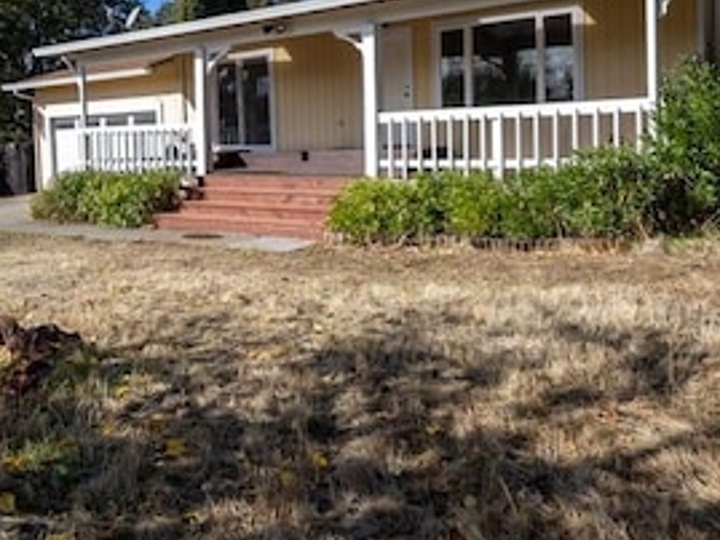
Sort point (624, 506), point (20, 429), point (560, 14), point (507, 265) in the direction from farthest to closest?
point (560, 14) > point (507, 265) > point (20, 429) > point (624, 506)

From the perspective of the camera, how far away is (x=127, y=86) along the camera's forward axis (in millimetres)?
16154

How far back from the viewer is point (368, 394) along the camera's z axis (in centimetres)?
361

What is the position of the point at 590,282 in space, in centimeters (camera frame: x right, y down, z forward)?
(167, 5, 596)

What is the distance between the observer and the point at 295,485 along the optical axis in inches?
109

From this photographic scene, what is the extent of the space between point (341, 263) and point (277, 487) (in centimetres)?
476

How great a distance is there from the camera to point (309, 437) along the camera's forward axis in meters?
3.18

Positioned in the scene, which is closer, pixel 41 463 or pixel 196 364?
pixel 41 463

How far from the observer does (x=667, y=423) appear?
3.21 m

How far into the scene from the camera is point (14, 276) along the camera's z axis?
7.16 m

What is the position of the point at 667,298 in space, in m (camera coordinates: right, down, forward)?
(1.94, 0.15, 5.21)

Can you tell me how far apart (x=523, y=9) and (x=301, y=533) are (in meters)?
9.27

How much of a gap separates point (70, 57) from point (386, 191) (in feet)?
27.1

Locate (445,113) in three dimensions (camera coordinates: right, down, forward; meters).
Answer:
(0.98, -1.86, 9.14)

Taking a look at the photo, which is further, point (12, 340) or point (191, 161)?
point (191, 161)

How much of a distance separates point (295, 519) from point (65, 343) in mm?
2259

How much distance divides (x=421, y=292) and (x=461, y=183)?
2861 millimetres

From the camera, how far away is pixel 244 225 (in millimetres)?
10267

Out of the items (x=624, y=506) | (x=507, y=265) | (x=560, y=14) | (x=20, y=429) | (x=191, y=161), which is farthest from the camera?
(x=191, y=161)

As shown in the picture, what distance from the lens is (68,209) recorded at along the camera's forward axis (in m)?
12.3

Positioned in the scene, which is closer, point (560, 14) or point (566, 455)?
point (566, 455)

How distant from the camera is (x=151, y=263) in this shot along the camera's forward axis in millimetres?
7702

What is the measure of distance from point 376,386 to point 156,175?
8.70 meters
